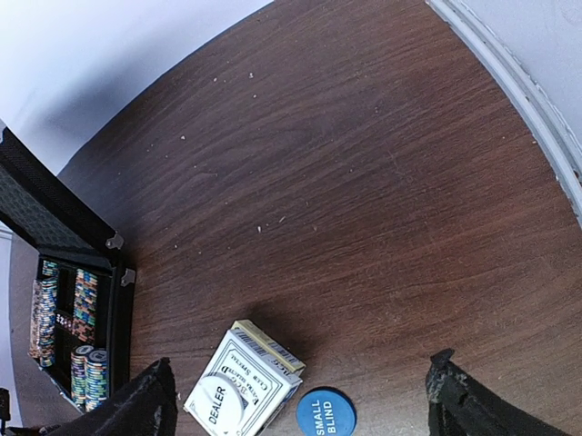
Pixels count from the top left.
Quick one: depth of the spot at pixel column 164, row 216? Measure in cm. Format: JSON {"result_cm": 33.3}
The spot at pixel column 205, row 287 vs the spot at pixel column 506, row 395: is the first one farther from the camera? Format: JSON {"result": true}
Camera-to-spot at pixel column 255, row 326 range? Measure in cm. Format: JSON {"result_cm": 24.8}
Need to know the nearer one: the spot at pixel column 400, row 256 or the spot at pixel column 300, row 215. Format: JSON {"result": "spot at pixel column 400, row 256"}
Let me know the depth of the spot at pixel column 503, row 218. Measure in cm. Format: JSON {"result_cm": 19.0}
